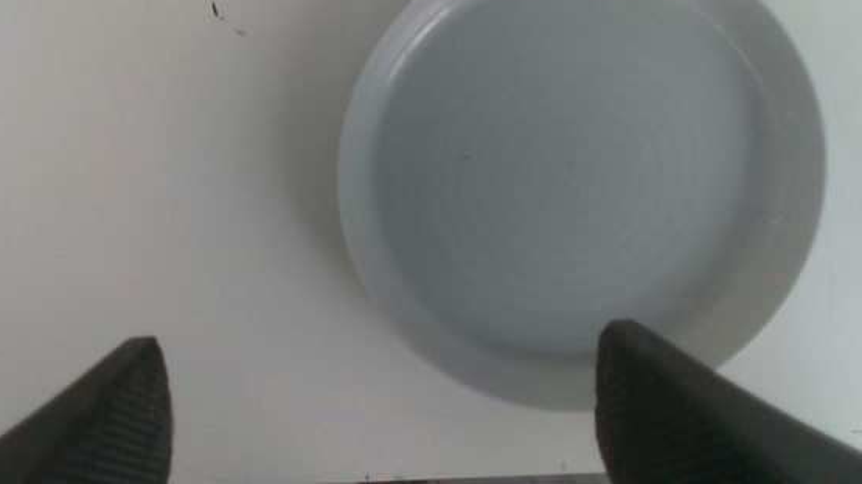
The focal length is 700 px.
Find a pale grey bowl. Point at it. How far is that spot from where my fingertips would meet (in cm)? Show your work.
Where the fingertips would meet: pixel (394, 377), depth: about 11.9 cm
Pale grey bowl: pixel (583, 159), depth: about 27.2 cm
Forward = object depth - fingertip depth = 27.2 - 11.9 = 15.3 cm
Right of the fingertips: about 7.7 cm
Down from the fingertips: about -4.8 cm
Straight-line distance = sqrt(forward^2 + right^2 + down^2) = sqrt(15.3^2 + 7.7^2 + (-4.8)^2) = 17.8 cm
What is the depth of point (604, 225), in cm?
27.4
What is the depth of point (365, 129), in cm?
26.5
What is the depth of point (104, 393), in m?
0.10
